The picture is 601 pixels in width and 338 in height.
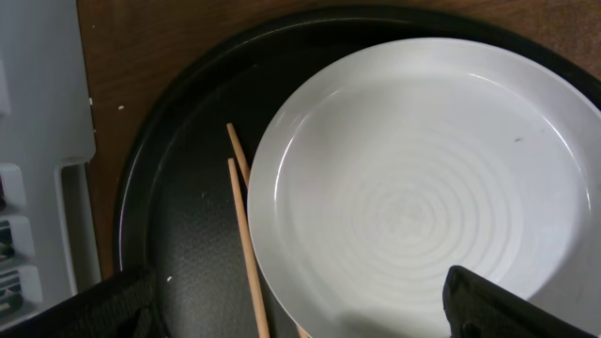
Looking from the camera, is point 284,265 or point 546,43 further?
point 284,265

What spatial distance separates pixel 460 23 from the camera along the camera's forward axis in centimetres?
14.7

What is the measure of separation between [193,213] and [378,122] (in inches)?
6.14

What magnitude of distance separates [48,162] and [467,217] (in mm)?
307

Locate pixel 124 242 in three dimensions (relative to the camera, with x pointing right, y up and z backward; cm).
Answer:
(-14.6, -6.3, -25.4)

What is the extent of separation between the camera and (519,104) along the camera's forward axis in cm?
14.2

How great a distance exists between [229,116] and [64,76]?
6.44 inches

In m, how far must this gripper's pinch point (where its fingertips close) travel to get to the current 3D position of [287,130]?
0.103

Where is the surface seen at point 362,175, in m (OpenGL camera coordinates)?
(0.038, -0.004, -0.182)

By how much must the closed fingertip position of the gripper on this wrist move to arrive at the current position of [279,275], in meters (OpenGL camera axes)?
(-0.012, -0.036, -0.104)

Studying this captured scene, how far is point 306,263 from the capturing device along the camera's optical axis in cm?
20.2

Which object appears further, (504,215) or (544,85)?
(504,215)

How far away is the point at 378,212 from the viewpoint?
0.180 metres

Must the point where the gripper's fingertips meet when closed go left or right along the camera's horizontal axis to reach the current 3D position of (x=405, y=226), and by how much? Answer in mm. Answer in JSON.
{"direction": "right", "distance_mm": 62}

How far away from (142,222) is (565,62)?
29.5cm

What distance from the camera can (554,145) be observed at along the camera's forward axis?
0.465 ft

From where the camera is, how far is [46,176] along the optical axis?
0.245m

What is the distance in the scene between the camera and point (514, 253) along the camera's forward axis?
0.155 metres

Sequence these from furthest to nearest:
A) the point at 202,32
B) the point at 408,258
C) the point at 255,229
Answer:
the point at 202,32, the point at 255,229, the point at 408,258

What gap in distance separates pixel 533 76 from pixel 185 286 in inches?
10.57

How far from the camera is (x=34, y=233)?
23.7cm

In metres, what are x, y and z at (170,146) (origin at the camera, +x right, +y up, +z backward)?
(-0.100, 0.017, -0.239)

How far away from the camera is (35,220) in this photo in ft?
0.779

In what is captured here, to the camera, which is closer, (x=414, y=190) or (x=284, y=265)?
(x=414, y=190)

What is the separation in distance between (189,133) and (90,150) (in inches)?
4.54

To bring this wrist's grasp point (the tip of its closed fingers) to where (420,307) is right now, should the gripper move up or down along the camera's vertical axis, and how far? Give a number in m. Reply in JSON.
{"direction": "down", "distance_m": 0.047}

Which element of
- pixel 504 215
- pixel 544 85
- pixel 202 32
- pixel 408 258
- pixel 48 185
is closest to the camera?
pixel 544 85
